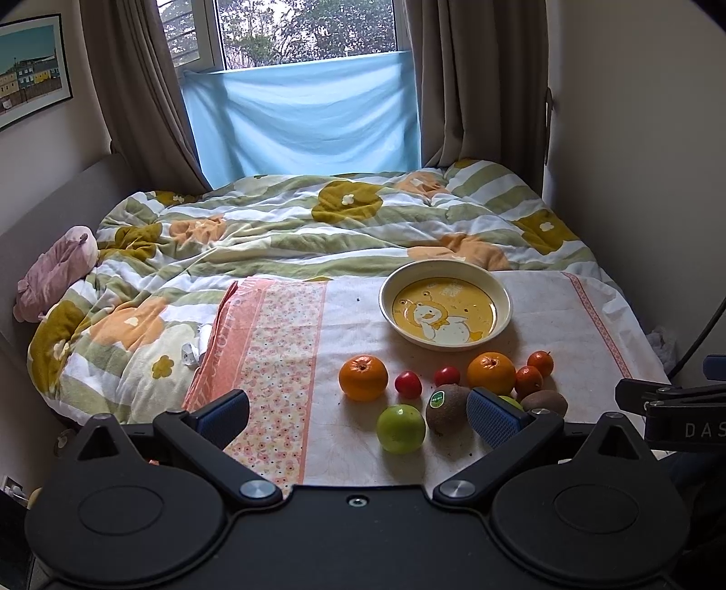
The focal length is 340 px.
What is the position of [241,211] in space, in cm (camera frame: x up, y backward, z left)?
(40.7, -123.1, 45.5)

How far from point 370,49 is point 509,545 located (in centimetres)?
176.8

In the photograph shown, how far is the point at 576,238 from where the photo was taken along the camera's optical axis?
875mm

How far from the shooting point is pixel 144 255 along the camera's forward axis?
103.1 centimetres

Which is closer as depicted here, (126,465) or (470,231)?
(126,465)

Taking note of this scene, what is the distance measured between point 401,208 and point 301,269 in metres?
0.381

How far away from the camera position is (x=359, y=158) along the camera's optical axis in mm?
1590

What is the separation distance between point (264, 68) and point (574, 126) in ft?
4.689

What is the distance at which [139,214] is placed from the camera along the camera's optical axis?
1.195 meters

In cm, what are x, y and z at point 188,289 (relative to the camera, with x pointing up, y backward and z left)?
(8.1, -96.9, 53.0)

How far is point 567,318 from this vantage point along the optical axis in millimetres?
476

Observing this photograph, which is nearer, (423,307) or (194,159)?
(423,307)

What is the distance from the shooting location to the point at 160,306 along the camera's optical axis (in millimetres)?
904

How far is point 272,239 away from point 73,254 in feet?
2.366

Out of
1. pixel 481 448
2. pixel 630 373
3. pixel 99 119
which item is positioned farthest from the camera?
pixel 99 119

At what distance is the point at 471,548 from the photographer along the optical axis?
0.046m

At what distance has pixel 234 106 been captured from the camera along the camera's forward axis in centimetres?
139.0
